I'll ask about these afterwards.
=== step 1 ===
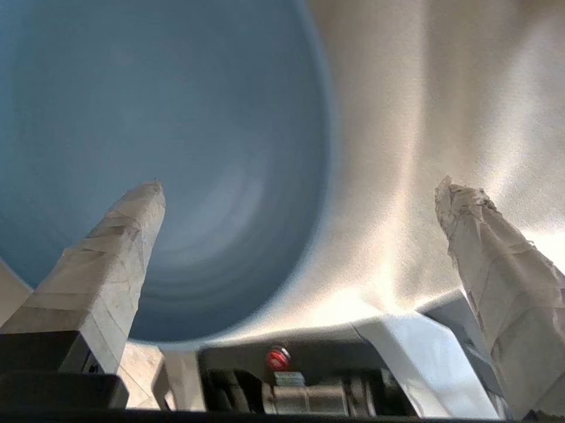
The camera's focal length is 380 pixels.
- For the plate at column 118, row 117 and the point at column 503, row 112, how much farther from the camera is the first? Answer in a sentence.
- The extra depth of the plate at column 118, row 117 over the point at column 503, row 112 is 57 millimetres.
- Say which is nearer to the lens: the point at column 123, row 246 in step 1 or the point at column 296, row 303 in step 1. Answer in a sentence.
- Looking at the point at column 123, row 246 in step 1 and the point at column 296, row 303 in step 1, what sits nearer the lens is the point at column 123, row 246 in step 1.
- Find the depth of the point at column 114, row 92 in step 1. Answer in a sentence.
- The camera sees the point at column 114, row 92 in step 1 at a depth of 172 millimetres.
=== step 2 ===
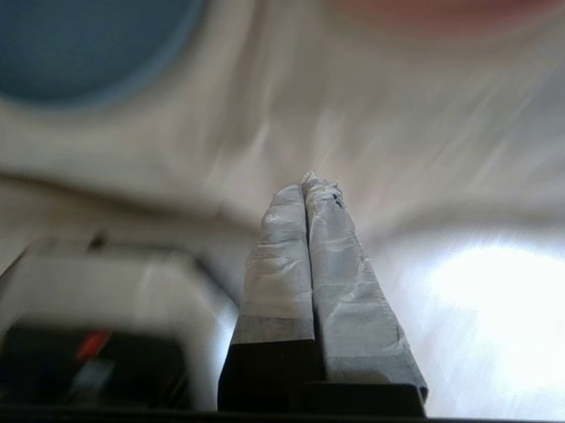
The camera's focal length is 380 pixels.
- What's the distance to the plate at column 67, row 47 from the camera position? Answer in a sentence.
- Looking through the camera, the plate at column 67, row 47 is about 278 millimetres away.
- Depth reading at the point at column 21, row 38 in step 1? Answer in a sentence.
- Relative to the camera, the point at column 21, row 38 in step 1 sits at a depth of 175 millimetres.
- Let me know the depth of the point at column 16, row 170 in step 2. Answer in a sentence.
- In camera coordinates, the point at column 16, row 170 in step 2 has a depth of 310 millimetres.
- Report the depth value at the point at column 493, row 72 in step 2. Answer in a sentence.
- Looking through the camera, the point at column 493, row 72 in step 2 is about 228 millimetres away.
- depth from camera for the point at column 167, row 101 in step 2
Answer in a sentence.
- The point at column 167, row 101 in step 2 sits 260 millimetres from the camera.
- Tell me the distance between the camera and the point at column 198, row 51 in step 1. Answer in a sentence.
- The estimated depth of the point at column 198, row 51 in step 1 from the camera is 148 millimetres.
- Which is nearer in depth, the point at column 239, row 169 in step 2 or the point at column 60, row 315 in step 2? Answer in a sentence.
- The point at column 239, row 169 in step 2 and the point at column 60, row 315 in step 2 differ in depth, and the closer of them is the point at column 239, row 169 in step 2.
